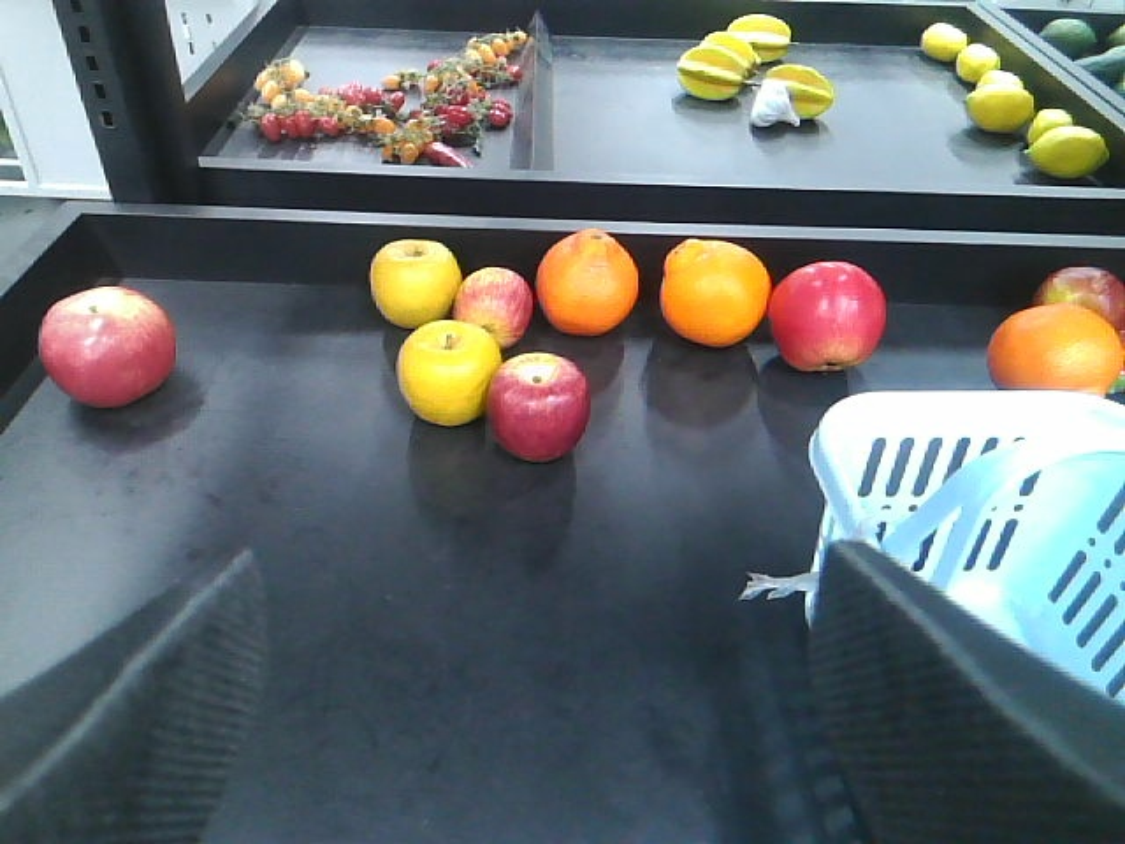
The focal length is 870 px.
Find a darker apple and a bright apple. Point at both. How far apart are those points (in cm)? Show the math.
Darker apple: at (827, 312), depth ≈ 69.5 cm
Bright apple: at (108, 338), depth ≈ 63.2 cm
Offset across the image ≈ 54.3 cm
Depth offset = 69.5 - 63.2 = 6.3 cm
Straight-line distance = sqrt(offset across the image^2 + depth offset^2) = sqrt(54.3^2 + 6.3^2) = 54.7 cm
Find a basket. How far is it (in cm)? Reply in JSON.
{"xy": [990, 491], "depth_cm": 33.6}
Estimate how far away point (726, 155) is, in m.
1.094
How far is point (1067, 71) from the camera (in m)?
1.172
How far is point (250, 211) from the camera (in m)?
0.797
